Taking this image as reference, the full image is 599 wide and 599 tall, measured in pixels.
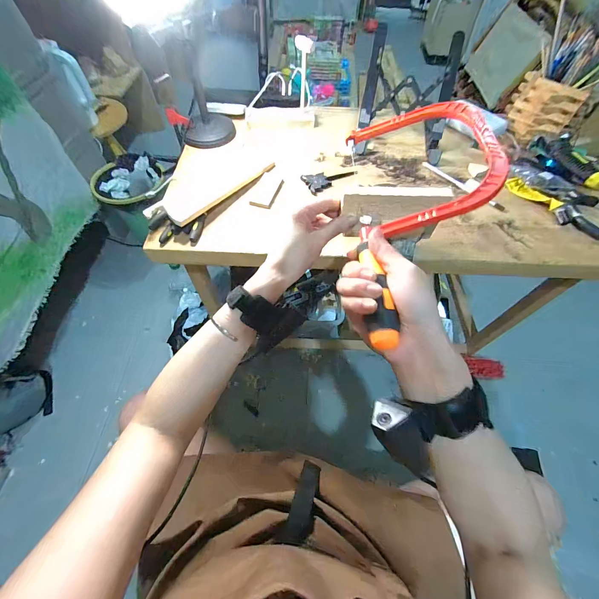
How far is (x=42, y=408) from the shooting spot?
0.87 meters

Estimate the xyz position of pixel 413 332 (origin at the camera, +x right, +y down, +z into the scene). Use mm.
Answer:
(92, 26, 233)

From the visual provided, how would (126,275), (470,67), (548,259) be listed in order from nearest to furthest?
(548,259), (126,275), (470,67)

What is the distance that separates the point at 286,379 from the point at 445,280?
0.64 meters

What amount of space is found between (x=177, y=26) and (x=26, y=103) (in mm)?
653

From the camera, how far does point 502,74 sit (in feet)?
4.74

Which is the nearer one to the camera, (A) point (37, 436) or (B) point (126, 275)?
(A) point (37, 436)

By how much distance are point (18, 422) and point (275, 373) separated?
2.450 feet

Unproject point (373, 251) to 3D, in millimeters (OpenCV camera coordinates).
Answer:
(68, -44, 264)

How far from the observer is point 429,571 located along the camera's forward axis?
0.40 m

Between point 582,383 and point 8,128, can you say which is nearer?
point 8,128

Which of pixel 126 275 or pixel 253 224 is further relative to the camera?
pixel 126 275

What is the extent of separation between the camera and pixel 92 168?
1014mm

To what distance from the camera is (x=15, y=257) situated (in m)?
0.75

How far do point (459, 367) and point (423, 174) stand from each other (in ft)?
1.40

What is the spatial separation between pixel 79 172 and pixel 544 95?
124.5 cm

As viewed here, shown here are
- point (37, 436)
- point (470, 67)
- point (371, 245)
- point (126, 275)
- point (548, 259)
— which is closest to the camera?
point (371, 245)

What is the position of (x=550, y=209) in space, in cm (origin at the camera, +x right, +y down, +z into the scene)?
(41.9, -15.1, 48.2)

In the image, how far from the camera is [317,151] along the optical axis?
0.57 m

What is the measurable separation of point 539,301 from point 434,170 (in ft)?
1.24

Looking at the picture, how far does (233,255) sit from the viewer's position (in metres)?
0.48

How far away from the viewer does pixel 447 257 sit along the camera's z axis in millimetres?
436

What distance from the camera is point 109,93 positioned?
4.281 ft
